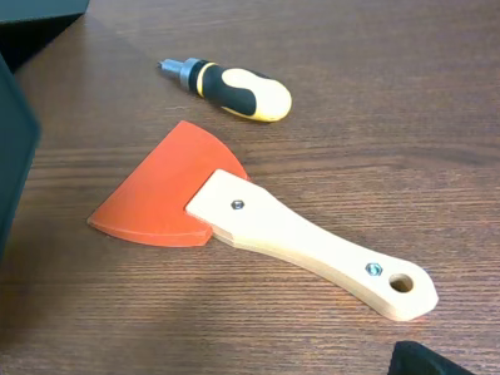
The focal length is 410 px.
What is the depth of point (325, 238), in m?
0.204
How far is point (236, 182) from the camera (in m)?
0.233
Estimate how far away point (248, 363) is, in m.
0.192
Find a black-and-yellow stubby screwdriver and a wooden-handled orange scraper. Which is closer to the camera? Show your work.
Black-and-yellow stubby screwdriver: at (247, 93), depth ≈ 26.1 cm
Wooden-handled orange scraper: at (188, 198), depth ≈ 23.7 cm
Depths: 23.7 < 26.1
Answer: wooden-handled orange scraper
